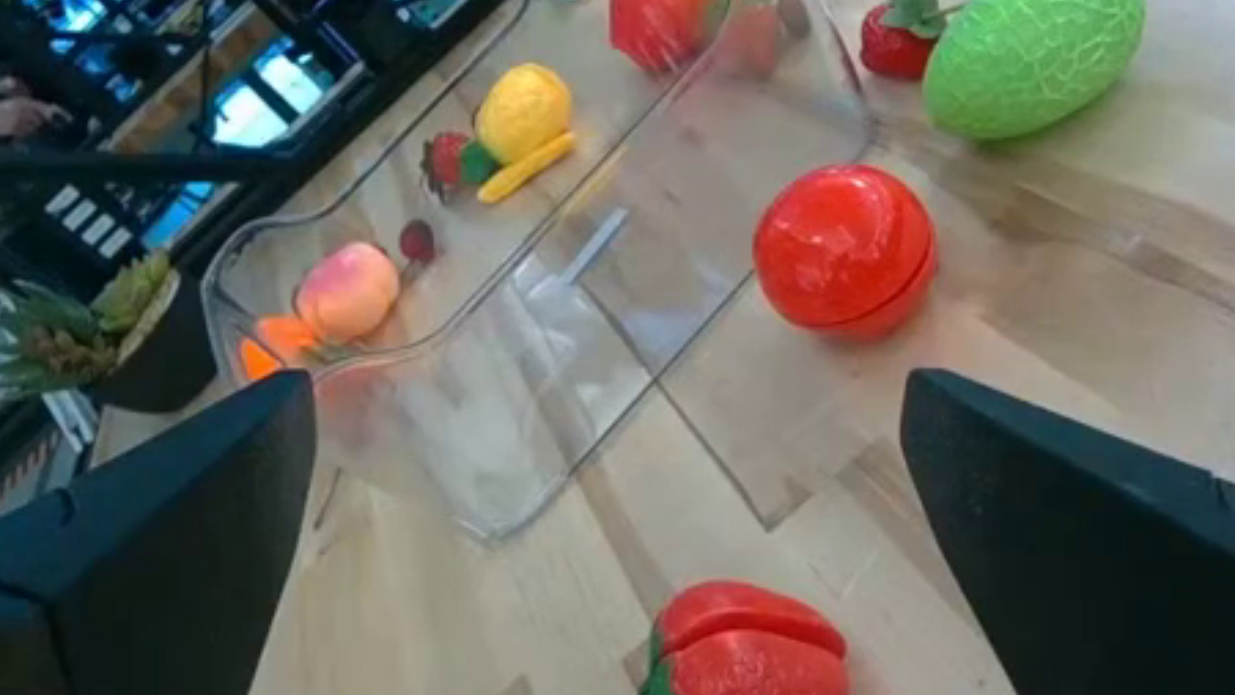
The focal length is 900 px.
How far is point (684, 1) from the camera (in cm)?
45.2
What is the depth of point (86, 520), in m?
0.067
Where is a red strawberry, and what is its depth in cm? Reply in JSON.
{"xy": [904, 23], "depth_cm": 33.2}
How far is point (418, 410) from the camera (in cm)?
41.3
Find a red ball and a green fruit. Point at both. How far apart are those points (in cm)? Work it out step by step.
Red ball: pixel (843, 232), depth ≈ 26.1 cm
Green fruit: pixel (1038, 42), depth ≈ 26.2 cm
Difference across the image ≈ 8.1 cm
Depth difference = 26.2 - 26.1 = 0.1 cm
Total distance = √(difference across the image² + depth difference²) = √(8.1² + 0.1²) = 8.1 cm
